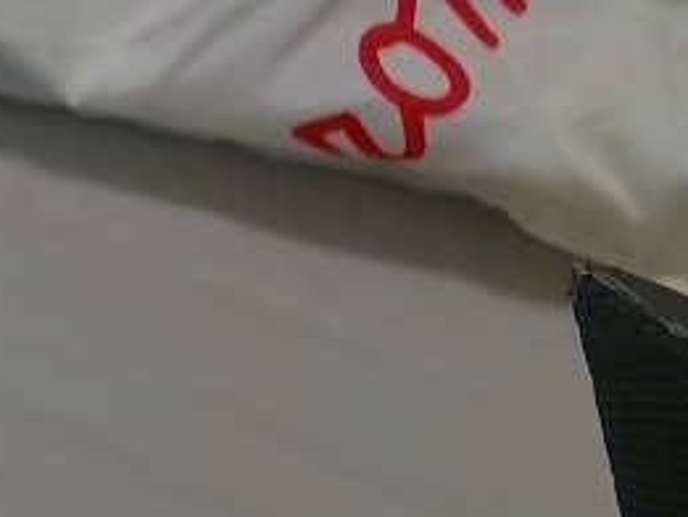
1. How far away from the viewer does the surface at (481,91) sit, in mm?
approximately 197 millimetres
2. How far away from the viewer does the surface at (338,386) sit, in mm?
approximately 212 millimetres
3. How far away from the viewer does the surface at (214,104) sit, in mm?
approximately 197 millimetres
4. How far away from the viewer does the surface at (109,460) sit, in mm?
approximately 203 millimetres
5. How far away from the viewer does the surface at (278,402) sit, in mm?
approximately 209 millimetres
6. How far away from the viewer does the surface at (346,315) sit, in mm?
approximately 216 millimetres
